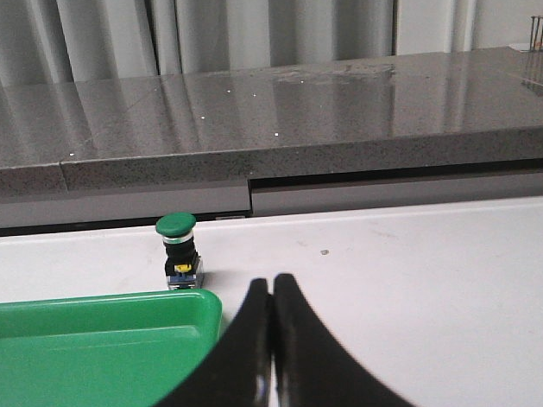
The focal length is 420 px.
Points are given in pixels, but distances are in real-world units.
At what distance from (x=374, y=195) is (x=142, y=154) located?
30.0cm

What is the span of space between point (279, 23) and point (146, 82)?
361 mm

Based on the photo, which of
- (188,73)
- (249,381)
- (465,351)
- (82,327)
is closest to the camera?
(249,381)

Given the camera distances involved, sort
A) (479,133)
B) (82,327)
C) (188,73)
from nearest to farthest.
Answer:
(82,327), (479,133), (188,73)

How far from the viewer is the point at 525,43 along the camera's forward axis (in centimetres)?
107.0

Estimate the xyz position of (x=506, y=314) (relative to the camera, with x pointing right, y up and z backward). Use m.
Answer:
(0.202, -0.095, -0.373)

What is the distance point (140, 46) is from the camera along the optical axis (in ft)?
3.440

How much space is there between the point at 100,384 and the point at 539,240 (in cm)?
45.4

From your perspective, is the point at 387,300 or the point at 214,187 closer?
the point at 387,300

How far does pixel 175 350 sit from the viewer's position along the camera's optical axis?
366 mm

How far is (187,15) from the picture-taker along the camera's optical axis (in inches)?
40.35

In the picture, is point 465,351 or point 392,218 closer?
point 465,351

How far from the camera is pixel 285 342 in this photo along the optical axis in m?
0.083

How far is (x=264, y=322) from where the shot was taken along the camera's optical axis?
3.48 inches

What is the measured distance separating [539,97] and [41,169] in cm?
68.5

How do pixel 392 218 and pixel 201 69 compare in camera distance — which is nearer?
pixel 392 218

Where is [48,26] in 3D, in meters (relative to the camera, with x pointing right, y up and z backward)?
(-0.548, 0.435, -1.040)

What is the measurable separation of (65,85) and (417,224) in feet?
3.052

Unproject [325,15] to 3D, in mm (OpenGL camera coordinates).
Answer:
(134, 470, -1063)

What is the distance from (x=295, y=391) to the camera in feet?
0.219

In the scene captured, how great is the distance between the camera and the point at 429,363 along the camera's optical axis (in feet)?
1.097

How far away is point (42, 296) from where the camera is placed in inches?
17.60

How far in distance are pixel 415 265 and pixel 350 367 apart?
15.60 inches
